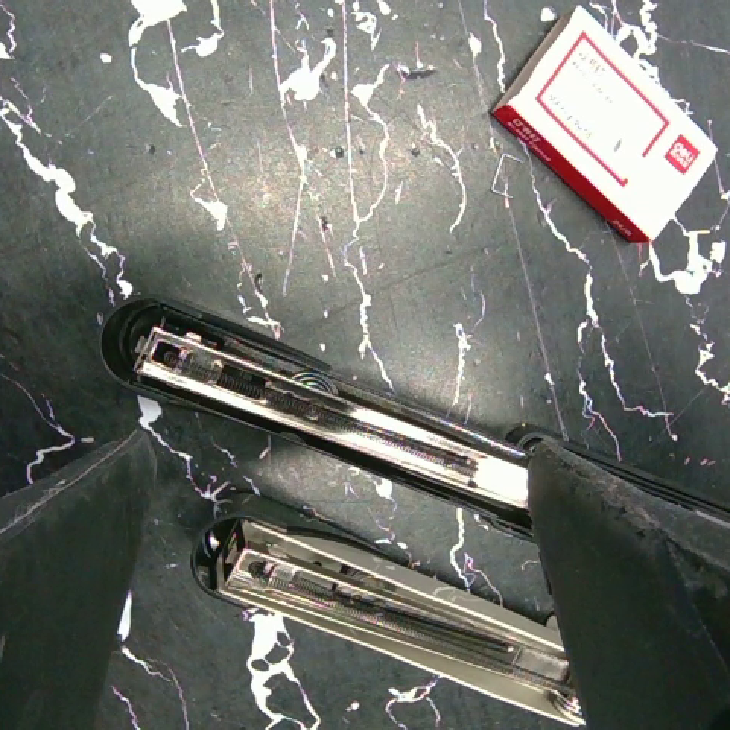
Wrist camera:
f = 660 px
Width-wise, the box @ column 592, row 114 comes in at 4.1 cm.
Measured along its longest side, the box @ column 592, row 114 is about 7.0 cm.
From the lens, the box @ column 592, row 114 is about 20.6 cm away.
